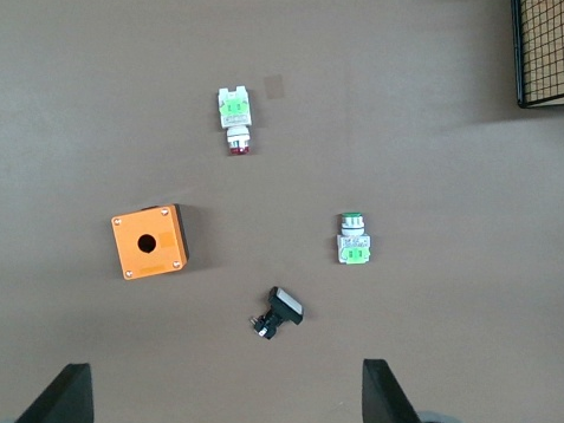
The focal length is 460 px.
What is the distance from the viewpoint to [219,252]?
603 mm

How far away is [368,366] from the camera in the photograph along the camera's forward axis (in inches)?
5.70

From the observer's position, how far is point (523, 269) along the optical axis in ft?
2.063

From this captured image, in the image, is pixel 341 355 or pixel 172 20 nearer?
pixel 172 20

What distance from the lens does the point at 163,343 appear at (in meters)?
0.610

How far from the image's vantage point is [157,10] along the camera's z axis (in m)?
0.571

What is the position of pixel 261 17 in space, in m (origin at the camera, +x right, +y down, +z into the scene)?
(-0.026, -0.250, 0.580)

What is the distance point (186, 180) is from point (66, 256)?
0.189 meters

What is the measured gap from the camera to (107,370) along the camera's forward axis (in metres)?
0.609

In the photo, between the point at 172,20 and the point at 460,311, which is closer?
the point at 172,20

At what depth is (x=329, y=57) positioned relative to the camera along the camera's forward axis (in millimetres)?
589

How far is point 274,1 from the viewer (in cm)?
57.9

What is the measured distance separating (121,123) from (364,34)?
1.100ft

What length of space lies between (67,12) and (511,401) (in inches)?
30.89

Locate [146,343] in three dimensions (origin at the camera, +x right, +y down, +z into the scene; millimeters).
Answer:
(-182, 176, 608)

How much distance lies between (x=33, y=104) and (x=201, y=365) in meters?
0.409

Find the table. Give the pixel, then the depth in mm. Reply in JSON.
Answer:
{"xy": [20, 52], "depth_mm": 565}
